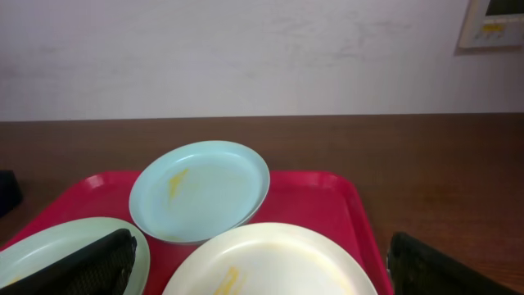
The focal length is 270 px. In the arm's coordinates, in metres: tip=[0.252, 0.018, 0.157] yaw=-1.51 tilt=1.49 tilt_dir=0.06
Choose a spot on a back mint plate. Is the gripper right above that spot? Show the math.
Back mint plate: pixel (201, 188)
Spot straight below the gripper: below the image
Offset right in the image ≈ -0.095 m
Offset up in the image ≈ 0.240 m
Image right, in the arm's axes = (cos(yaw), sin(yaw)) = (cos(-1.51), sin(-1.51)) = (0.061, -0.998)
Image up, in the arm's axes = (-sin(yaw), cos(yaw)) = (0.998, 0.061)
Move = offset right × image right + offset up × image up = -0.095 × (0.061, -0.998) + 0.240 × (0.998, 0.061) = (0.234, 0.109) m
New position = tip + move = (0.252, 0.018) + (0.234, 0.109) = (0.486, 0.127) m
Length of the move = √(0.234² + 0.109²) = 0.258 m
Lined up (within 0.02 m)? 0.258 ≥ 0.02, so no
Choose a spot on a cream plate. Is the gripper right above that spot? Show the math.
Cream plate: pixel (278, 262)
Spot straight below the gripper: below the image
Offset right in the image ≈ 0.010 m
Offset up in the image ≈ 0.114 m
Image right, in the arm's axes = (cos(yaw), sin(yaw)) = (cos(-1.51), sin(-1.51)) = (0.061, -0.998)
Image up, in the arm's axes = (-sin(yaw), cos(yaw)) = (0.998, 0.061)
Move = offset right × image right + offset up × image up = 0.010 × (0.061, -0.998) + 0.114 × (0.998, 0.061) = (0.114, -0.003) m
New position = tip + move = (0.252, 0.018) + (0.114, -0.003) = (0.366, 0.015) m
Length of the move = √(0.114² + (-0.003)²) = 0.114 m
Lined up (within 0.02 m)? 0.114 ≥ 0.02, so no
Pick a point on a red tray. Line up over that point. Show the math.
Red tray: pixel (327, 197)
Spot straight below the gripper: below the image
Offset right in the image ≈ 0.084 m
Offset up in the image ≈ 0.221 m
Image right, in the arm's axes = (cos(yaw), sin(yaw)) = (cos(-1.51), sin(-1.51)) = (0.061, -0.998)
Image up, in the arm's axes = (-sin(yaw), cos(yaw)) = (0.998, 0.061)
Move = offset right × image right + offset up × image up = 0.084 × (0.061, -0.998) + 0.221 × (0.998, 0.061) = (0.226, -0.070) m
New position = tip + move = (0.252, 0.018) + (0.226, -0.070) = (0.478, -0.052) m
Length of the move = √(0.226² + (-0.070)²) = 0.237 m
Lined up before moving (within 0.02 m)? 0.237 ≥ 0.02, so no
